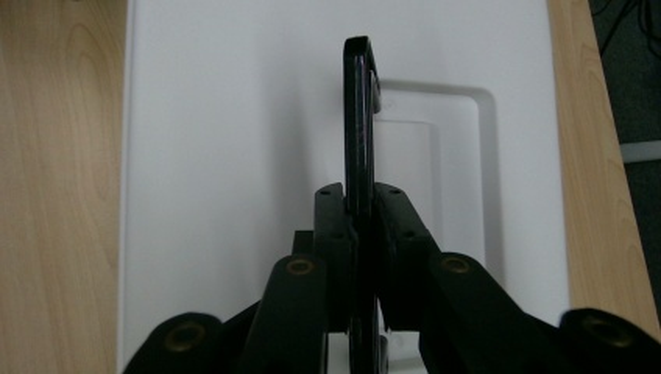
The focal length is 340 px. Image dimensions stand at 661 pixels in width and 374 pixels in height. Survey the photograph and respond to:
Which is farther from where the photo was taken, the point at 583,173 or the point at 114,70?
the point at 583,173

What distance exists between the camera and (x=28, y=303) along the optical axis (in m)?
0.22

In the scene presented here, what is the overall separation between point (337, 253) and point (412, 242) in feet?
0.05

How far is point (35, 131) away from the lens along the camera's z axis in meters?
0.23

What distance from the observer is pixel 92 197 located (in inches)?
9.25

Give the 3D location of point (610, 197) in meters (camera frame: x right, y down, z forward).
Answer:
(0.287, 0.011, 0.344)

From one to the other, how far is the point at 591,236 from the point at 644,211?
4.041 ft

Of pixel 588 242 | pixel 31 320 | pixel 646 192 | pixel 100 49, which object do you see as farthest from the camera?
pixel 646 192

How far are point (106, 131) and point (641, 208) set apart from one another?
160.3 centimetres

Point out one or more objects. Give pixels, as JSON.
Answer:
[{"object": "flat lid", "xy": [234, 156]}, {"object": "thin black handle", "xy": [359, 123]}]

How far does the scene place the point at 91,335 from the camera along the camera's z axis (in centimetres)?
22.9

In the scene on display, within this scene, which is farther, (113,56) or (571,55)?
(571,55)

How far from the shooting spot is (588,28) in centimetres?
35.7

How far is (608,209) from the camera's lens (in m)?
0.34

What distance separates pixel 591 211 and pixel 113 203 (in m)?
0.43

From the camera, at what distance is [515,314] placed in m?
0.06

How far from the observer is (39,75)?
233 millimetres

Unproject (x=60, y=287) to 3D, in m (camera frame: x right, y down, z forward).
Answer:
(-0.182, 0.068, 0.226)
